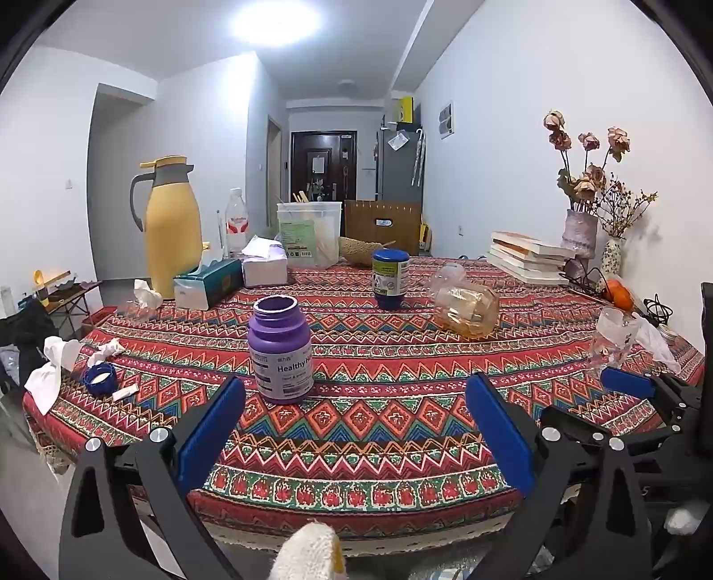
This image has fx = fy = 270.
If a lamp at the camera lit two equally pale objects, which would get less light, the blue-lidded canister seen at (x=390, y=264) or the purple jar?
The blue-lidded canister
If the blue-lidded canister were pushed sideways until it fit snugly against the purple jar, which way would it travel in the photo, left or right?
Left
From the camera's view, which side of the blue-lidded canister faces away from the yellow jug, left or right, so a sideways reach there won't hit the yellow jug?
Right
